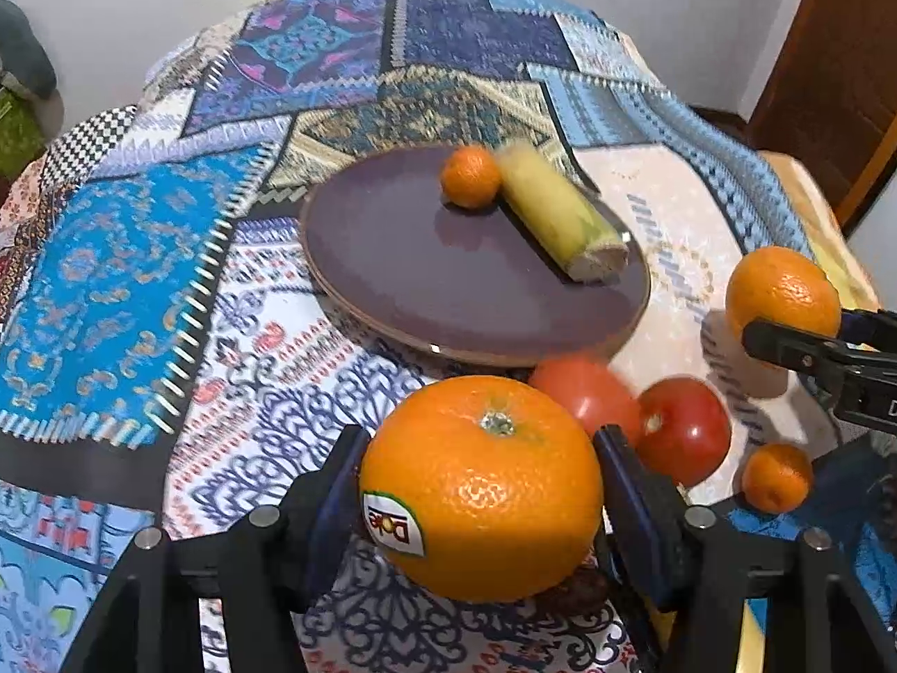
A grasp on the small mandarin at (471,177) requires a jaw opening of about 37 mm.
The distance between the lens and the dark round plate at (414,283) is 210 mm.
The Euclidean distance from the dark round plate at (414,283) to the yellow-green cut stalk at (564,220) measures 85 mm.
